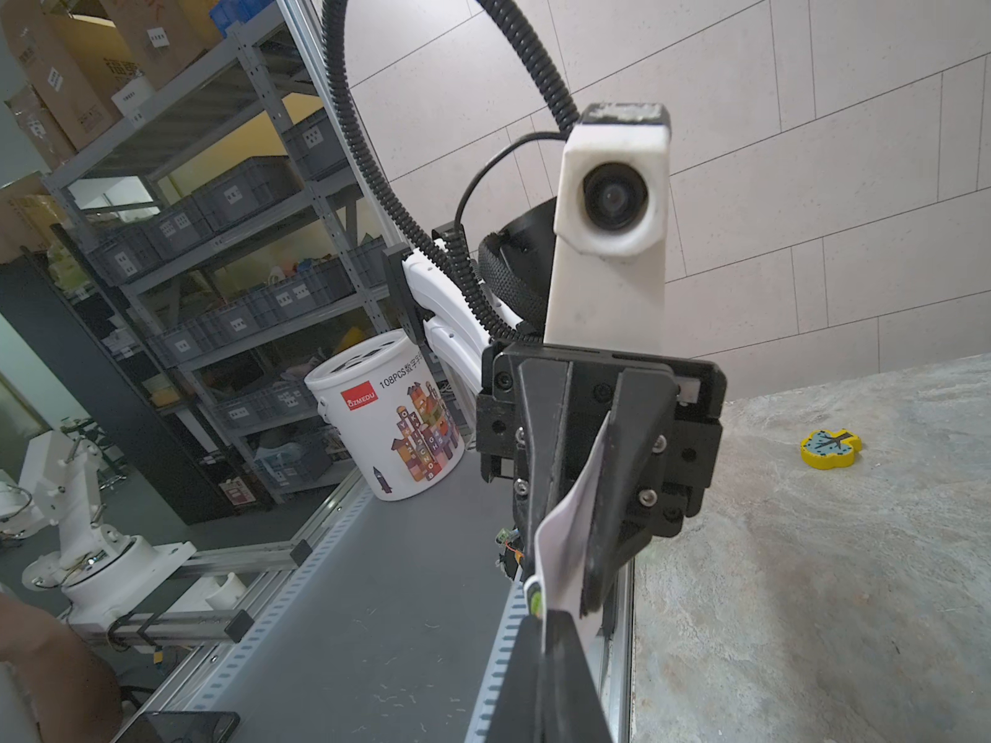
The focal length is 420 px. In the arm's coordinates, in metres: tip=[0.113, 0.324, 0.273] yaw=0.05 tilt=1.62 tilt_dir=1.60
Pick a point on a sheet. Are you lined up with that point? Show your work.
Sheet: pixel (570, 516)
Spot straight below the gripper: below the picture
Error right in the picture ≈ 0.010 m
Error up in the picture ≈ 0.024 m
Picture right, in the arm's axes = (cos(yaw), sin(yaw)) = (cos(0.05), sin(0.05)) = (0.999, 0.050)
Picture up, in the arm's axes = (-sin(yaw), cos(yaw)) = (-0.050, 0.999)
Move = error right × picture right + error up × picture up = 0.010 × (0.999, 0.050) + 0.024 × (-0.050, 0.999) = (0.009, 0.024) m
Goal = tip + move = (0.113, 0.324) + (0.009, 0.024) = (0.122, 0.348) m
Distance to move = √(0.009² + 0.024²) = 0.026 m
Lined up (within 0.02 m)? 0.026 ≥ 0.02, so no
